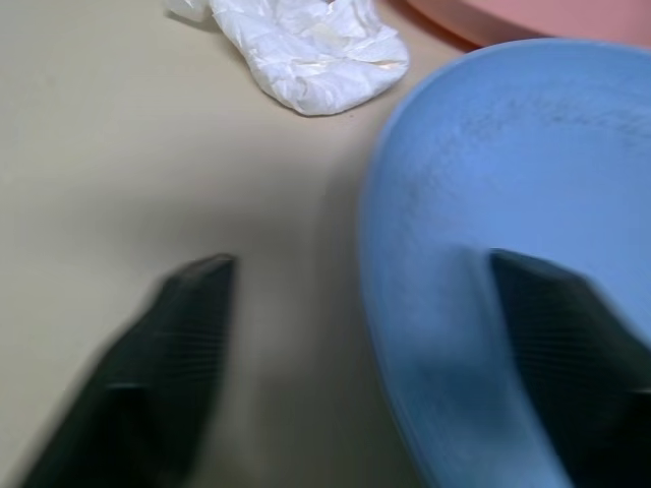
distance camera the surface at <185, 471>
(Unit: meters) ~0.070 meters
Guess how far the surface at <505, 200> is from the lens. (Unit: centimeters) ~12.6 centimeters
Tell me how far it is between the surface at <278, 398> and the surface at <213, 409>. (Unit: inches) ~0.6 inches
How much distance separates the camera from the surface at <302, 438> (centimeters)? ~8.7 centimeters
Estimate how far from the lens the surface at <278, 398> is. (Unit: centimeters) ~9.1 centimeters
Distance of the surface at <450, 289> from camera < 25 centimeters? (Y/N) Y
